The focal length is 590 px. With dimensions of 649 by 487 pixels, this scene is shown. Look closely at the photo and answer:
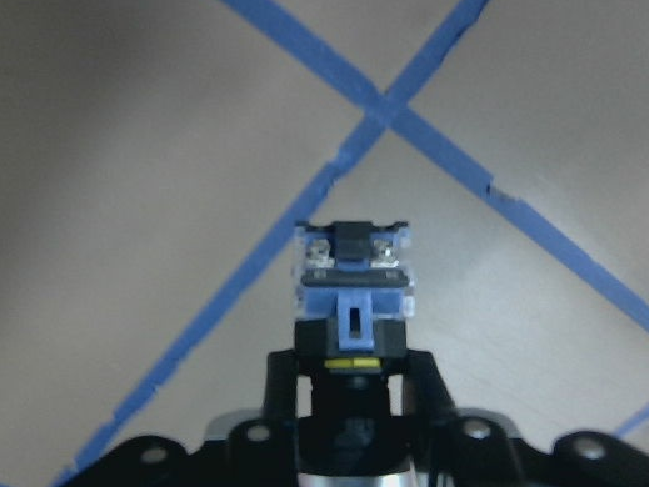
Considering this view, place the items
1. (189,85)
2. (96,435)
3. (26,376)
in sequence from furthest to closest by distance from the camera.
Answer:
(96,435)
(26,376)
(189,85)

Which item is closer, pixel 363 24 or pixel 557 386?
pixel 363 24

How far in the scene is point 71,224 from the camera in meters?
0.205

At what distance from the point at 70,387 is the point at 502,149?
0.649 feet

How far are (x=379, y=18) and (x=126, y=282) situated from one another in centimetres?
13.2

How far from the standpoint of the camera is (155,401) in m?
0.252

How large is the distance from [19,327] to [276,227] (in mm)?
106

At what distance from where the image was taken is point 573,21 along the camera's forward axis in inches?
8.00

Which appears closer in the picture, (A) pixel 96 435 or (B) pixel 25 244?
(B) pixel 25 244

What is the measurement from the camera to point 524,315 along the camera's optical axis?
0.879 feet

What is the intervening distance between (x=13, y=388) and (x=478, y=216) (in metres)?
0.201

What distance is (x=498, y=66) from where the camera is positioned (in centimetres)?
20.6

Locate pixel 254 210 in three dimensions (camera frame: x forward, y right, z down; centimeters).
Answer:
(21.6, -2.6, -1.2)

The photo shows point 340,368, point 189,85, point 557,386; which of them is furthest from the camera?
point 557,386

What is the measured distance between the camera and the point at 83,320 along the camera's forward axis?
8.86 inches

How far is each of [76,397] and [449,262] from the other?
6.55 inches

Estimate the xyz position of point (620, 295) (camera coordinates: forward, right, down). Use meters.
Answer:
(0.274, 0.137, 0.024)

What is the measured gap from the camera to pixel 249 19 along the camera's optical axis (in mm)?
183

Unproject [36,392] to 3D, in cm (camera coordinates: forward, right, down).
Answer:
(23.8, -11.9, 6.2)

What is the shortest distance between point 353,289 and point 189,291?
0.106 meters

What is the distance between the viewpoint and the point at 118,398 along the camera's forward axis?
0.813 feet

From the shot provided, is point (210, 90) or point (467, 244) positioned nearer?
point (210, 90)

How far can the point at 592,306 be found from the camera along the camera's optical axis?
274 millimetres
